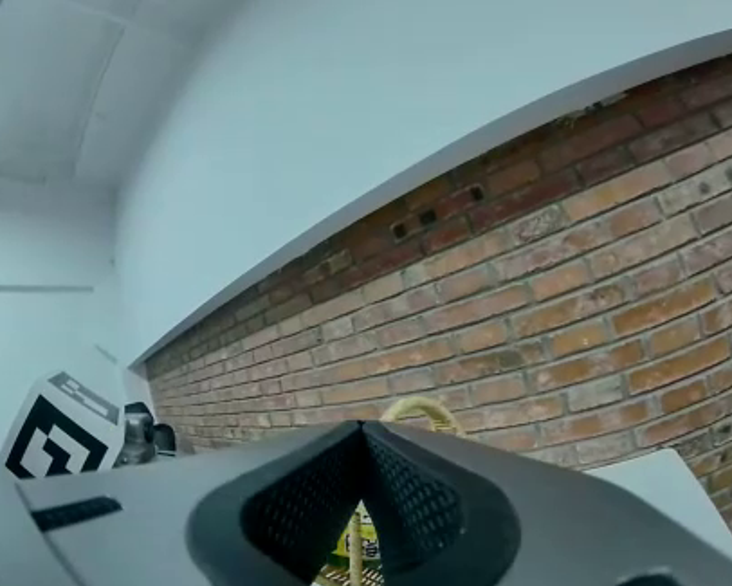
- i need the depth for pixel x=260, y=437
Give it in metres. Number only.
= 0.942
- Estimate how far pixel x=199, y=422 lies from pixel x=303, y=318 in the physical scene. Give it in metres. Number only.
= 1.024
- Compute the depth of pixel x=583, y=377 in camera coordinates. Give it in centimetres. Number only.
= 43.0
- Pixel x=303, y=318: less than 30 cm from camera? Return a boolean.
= false
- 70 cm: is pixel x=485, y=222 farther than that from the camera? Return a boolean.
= false
